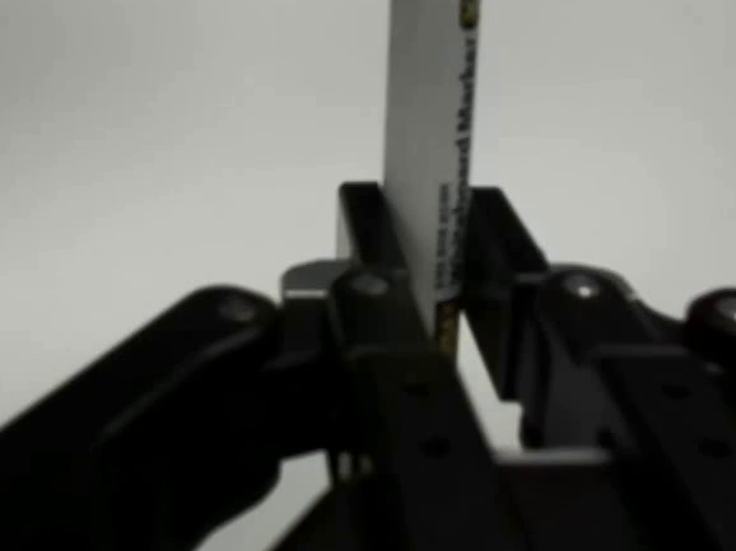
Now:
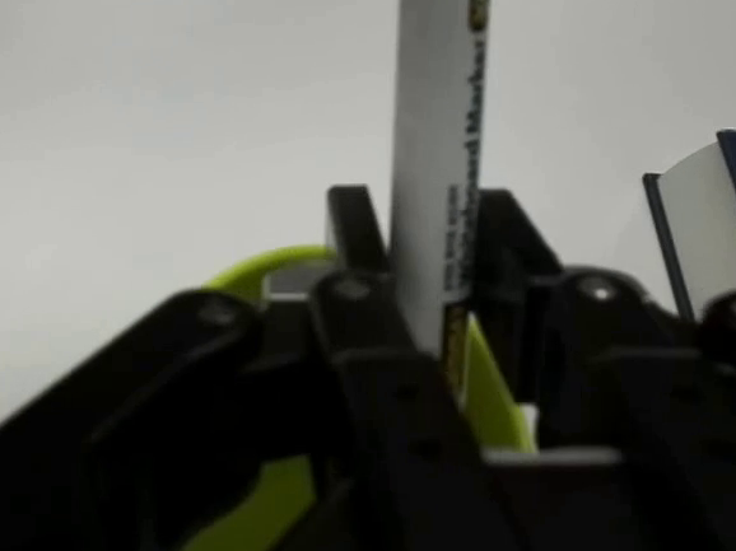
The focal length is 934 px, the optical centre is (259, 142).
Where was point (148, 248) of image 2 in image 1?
hidden
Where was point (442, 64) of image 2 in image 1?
moved
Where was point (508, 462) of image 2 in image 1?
on the gripper
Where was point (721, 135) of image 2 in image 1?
out of view
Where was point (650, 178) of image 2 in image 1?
out of view
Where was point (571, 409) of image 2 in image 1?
on the gripper
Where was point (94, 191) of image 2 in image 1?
hidden
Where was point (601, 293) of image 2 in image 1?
on the gripper
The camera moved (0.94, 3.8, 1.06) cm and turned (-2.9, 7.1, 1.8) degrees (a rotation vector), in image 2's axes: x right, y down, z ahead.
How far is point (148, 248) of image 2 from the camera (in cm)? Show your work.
In image 1: hidden, so can't triangulate
Estimated depth ≈ 29.5 cm
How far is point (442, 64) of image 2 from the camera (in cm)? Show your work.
In image 1: it moved, so can't triangulate
Estimated depth ≈ 14.5 cm
